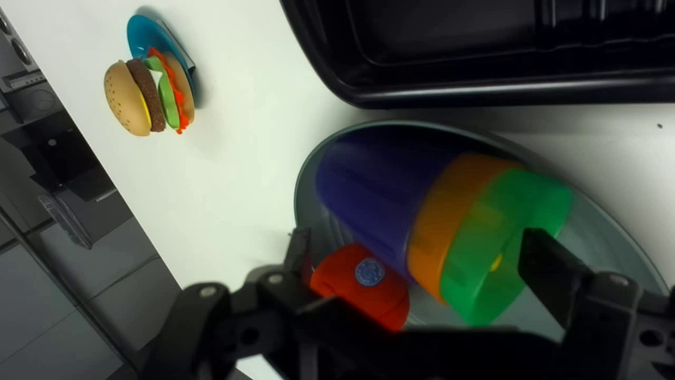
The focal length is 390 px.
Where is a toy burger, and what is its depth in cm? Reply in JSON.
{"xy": [150, 92], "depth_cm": 33.9}
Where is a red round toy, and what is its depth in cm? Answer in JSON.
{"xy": [358, 287], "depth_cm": 28.8}
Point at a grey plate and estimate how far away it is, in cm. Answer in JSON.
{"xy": [606, 253], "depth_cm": 19.0}
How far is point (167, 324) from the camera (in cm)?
9.6
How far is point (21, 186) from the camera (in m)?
2.528
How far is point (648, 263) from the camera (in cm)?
16.8
